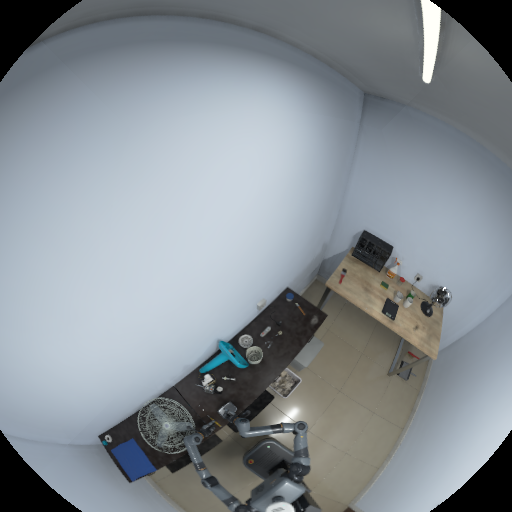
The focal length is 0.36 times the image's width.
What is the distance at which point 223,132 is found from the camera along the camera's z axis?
0.503 metres

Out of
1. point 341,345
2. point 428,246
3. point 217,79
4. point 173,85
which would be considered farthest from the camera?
point 341,345

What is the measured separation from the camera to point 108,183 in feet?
1.100

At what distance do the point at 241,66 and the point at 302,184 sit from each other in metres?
0.769

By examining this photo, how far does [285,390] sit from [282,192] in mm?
1922

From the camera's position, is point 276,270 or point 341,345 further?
point 341,345

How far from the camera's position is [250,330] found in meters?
1.505

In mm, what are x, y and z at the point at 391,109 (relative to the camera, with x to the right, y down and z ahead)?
(1183, -1279, 952)

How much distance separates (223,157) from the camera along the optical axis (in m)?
0.562

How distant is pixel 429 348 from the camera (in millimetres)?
1089

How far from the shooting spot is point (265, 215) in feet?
3.054

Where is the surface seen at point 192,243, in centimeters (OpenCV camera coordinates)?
(-23.7, -4.7, 66.7)

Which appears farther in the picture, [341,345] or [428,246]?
[341,345]

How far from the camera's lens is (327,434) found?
1266 millimetres

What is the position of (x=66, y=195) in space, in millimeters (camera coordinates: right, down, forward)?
(-444, -142, 257)

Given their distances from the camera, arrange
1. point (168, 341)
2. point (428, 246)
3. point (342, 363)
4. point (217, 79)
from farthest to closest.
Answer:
point (342, 363)
point (428, 246)
point (168, 341)
point (217, 79)

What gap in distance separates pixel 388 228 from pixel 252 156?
1.728 m

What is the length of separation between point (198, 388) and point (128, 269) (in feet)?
3.806

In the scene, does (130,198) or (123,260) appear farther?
(123,260)

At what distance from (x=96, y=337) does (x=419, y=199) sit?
2.421 m

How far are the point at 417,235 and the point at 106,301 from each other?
7.762 ft

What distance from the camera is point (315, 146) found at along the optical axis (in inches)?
36.67

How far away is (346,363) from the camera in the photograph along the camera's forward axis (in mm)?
1878
